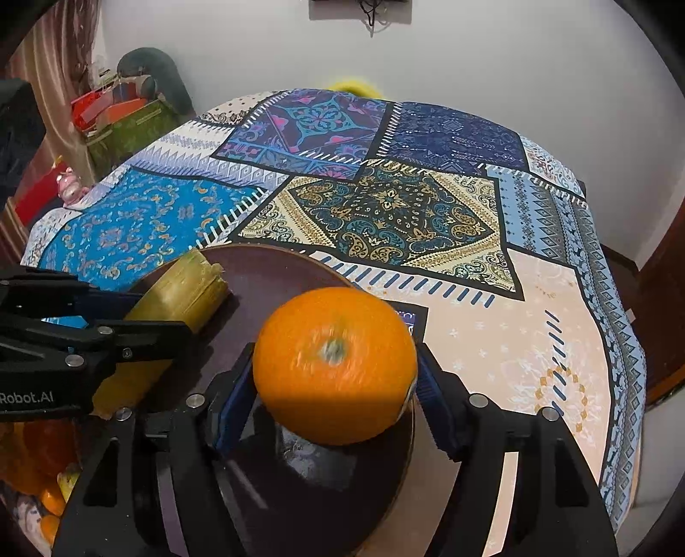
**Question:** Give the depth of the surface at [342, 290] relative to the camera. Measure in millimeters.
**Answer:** 101 mm.

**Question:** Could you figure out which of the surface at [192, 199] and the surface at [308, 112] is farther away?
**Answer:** The surface at [308, 112] is the farther one.

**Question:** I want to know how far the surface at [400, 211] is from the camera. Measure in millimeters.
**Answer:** Depth: 232 mm.

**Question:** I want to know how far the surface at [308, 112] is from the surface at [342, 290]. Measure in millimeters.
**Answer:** I get 375 mm.

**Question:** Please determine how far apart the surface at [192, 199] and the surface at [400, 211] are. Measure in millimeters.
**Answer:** Roughly 222 mm in a straight line.

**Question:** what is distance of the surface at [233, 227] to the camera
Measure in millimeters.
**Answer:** The surface at [233, 227] sits about 224 mm away.

